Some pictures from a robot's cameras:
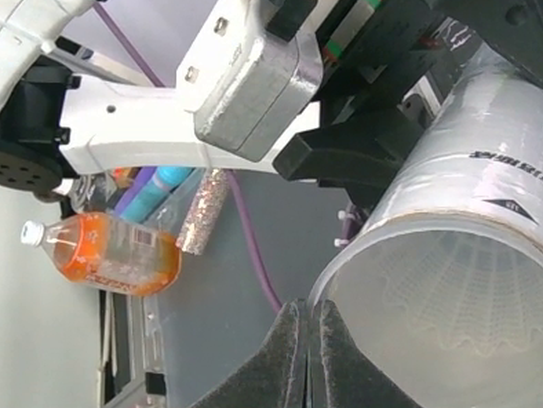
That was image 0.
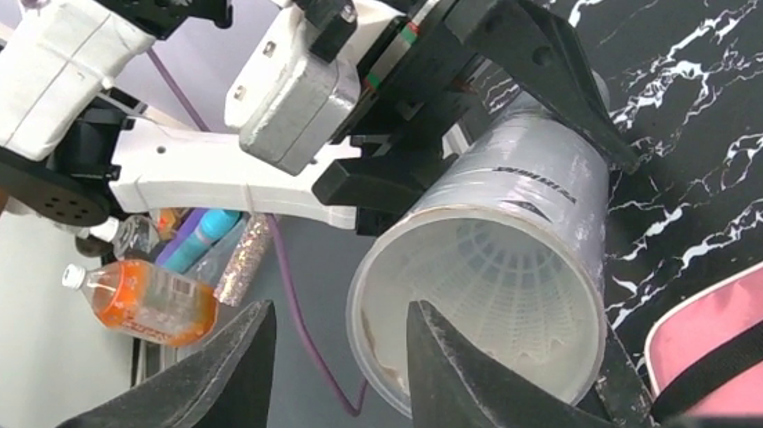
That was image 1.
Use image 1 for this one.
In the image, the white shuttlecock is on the right.
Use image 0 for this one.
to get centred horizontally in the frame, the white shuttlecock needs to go left.
